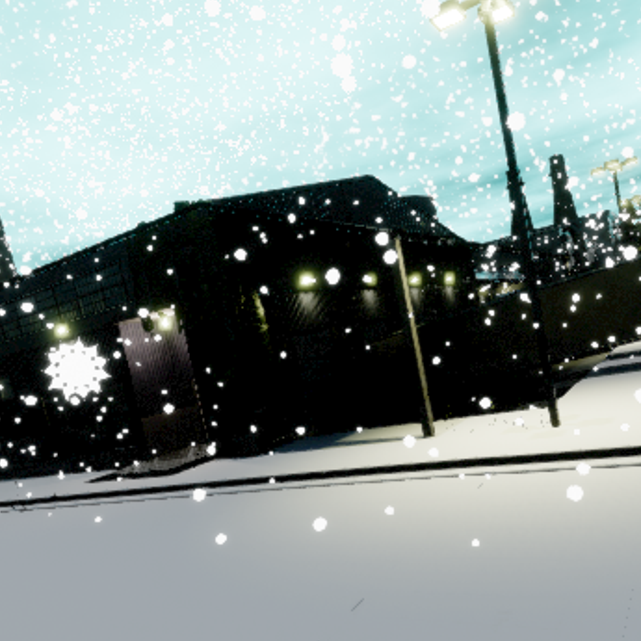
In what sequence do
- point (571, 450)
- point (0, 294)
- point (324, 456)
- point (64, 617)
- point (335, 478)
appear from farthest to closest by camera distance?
point (0, 294) > point (324, 456) > point (335, 478) > point (571, 450) > point (64, 617)

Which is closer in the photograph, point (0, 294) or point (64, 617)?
point (64, 617)

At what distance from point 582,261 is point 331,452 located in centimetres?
5620

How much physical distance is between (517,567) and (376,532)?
9.62 ft

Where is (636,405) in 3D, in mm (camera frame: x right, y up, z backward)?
(7737, -2127, -13930)

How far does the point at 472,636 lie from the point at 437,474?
660 cm

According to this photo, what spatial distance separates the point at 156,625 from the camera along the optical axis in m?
7.42

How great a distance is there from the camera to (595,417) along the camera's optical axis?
44.7ft

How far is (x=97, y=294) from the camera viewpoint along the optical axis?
22263 mm

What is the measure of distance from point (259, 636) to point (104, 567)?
529cm

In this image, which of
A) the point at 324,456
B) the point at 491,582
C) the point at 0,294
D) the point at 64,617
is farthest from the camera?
the point at 0,294

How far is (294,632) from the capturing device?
20.8ft

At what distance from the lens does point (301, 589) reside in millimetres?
7556

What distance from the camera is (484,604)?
6064mm

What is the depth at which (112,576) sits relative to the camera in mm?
9907

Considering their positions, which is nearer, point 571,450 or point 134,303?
point 571,450

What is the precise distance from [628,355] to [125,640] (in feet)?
79.2

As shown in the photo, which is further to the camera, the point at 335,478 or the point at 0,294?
the point at 0,294

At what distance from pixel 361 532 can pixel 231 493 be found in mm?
6128

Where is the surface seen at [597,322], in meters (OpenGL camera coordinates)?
(9.76, -0.16, -20.53)

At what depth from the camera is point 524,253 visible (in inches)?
540

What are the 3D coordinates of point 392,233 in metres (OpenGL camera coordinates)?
(1.88, 2.10, -15.51)

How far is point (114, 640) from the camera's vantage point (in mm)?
7221
